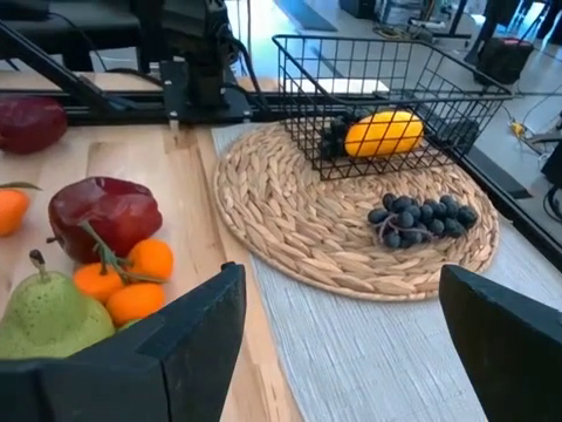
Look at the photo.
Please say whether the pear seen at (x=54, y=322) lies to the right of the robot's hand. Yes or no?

No.

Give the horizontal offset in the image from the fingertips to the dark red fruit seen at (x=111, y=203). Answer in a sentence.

Relative to the jaws, the side-to-side position of the dark red fruit seen at (x=111, y=203) is 18.6 cm to the left.

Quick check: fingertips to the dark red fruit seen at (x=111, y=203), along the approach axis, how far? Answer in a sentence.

The approach depth from the fingertips to the dark red fruit seen at (x=111, y=203) is about 21.4 cm.

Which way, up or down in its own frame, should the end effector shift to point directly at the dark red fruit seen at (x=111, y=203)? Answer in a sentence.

In the gripper's own frame, the vertical direction toward the dark red fruit seen at (x=111, y=203) is down.

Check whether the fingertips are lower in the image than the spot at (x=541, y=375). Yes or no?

No.

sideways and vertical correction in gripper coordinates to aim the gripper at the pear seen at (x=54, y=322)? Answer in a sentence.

The in-plane displacement from the gripper axis to the pear seen at (x=54, y=322) amounts to 16.8 cm to the left and 8.7 cm down.

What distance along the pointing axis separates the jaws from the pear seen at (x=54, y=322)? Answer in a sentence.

Depth-wise, along the approach, the pear seen at (x=54, y=322) lies in front of the fingers by 9.5 cm.

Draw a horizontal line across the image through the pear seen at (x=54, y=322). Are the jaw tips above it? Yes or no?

Yes.

